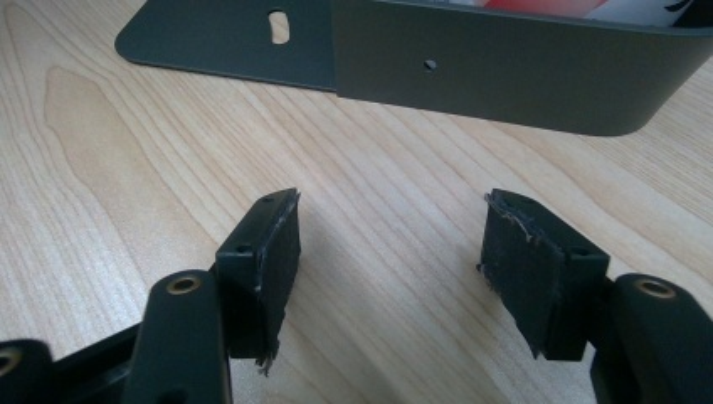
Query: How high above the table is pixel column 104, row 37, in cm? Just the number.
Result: 0.0
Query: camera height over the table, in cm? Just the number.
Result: 10.3
